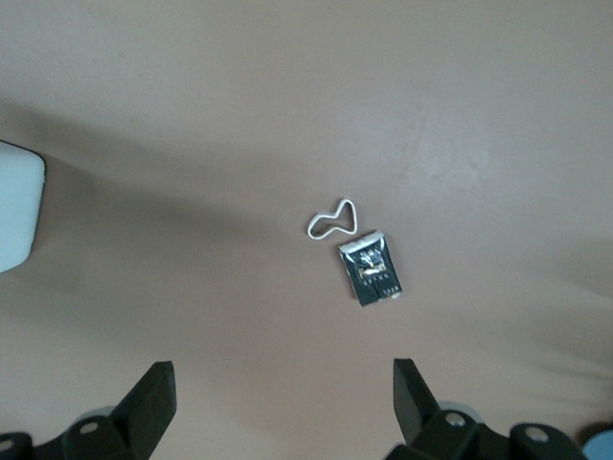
| depth reading for the surface at (217, 28) (cm) | 40 |
| foreground pick, the surface at (301, 103) vs the surface at (86, 429) | surface at (86, 429) |
| d(the surface at (190, 375), the surface at (486, 344)) (cm) | 38 |
| the surface at (190, 375) camera distance (cm) | 48 |
| the surface at (351, 423) depth estimate (cm) | 49 |
| the surface at (486, 344) distance to camera (cm) | 46 |
| the surface at (518, 298) depth estimate (cm) | 45 |
